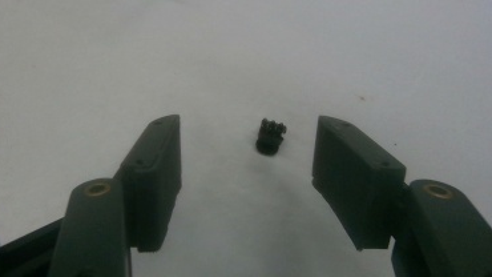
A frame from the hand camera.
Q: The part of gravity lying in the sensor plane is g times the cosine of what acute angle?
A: 62°.
